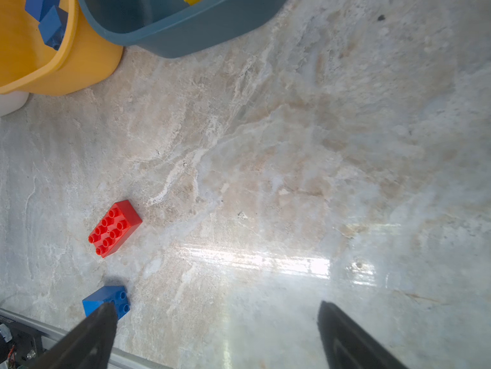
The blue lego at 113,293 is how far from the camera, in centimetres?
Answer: ~26.1 centimetres
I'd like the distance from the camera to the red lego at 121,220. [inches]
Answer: ~9.2 inches
